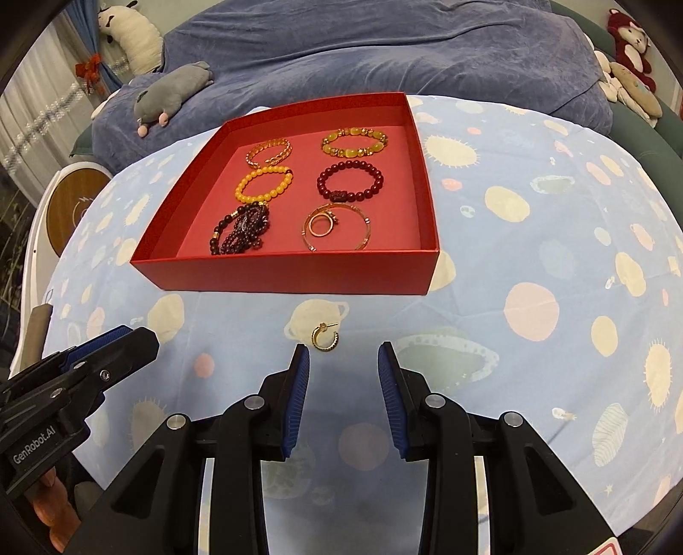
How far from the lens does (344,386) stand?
155 mm

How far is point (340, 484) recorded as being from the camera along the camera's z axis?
125 millimetres

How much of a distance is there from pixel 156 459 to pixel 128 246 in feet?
1.157

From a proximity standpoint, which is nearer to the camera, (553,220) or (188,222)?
(553,220)

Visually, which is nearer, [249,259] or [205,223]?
[249,259]

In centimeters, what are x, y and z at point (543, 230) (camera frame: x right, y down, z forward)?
(17.9, -5.0, 18.3)

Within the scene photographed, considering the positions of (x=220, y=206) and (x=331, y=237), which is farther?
(x=220, y=206)

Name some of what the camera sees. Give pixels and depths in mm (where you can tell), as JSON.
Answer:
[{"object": "red box", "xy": [290, 273], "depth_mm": 167}, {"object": "gold hoop earring", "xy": [325, 337]}, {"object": "ring", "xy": [320, 226]}, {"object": "round wooden disc", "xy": [73, 205]}]

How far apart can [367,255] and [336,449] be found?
0.115 metres

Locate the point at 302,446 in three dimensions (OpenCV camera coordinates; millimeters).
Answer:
(-25, 98, 140)

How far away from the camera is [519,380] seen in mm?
135

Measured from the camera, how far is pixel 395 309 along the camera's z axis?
0.572ft

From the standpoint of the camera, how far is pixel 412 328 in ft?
0.544

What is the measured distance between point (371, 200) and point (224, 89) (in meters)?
1.007

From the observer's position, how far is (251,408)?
2.87 inches

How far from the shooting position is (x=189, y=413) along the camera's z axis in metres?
0.159

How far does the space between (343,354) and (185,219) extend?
0.225m

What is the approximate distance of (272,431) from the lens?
0.222ft
